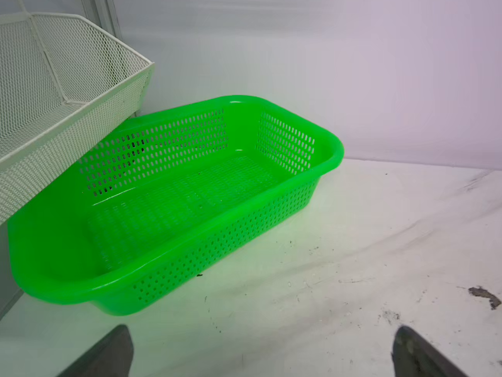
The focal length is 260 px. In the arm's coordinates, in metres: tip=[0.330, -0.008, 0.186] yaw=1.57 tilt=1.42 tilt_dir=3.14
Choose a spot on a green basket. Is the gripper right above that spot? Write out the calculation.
Green basket: at (201, 173)
Spot straight below the gripper: below the picture
Error right in the picture ≈ -0.104 m
Error up in the picture ≈ 0.350 m
Picture right, in the arm's axes = (cos(yaw), sin(yaw)) = (cos(1.57), sin(1.57)) = (0.001, 1.000)
Picture up, in the arm's axes = (-sin(yaw), cos(yaw)) = (-1.000, 0.001)
Move = error right × picture right + error up × picture up = -0.104 × (0.001, 1.000) + 0.350 × (-1.000, 0.001) = (-0.350, -0.104) m
Target = tip + move = (0.330, -0.008) + (-0.350, -0.104) = (-0.020, -0.112) m
Distance to move = √((-0.350)² + (-0.104)²) = 0.365 m
Lined up (within 0.02 m)? 0.365 ≥ 0.02, so no
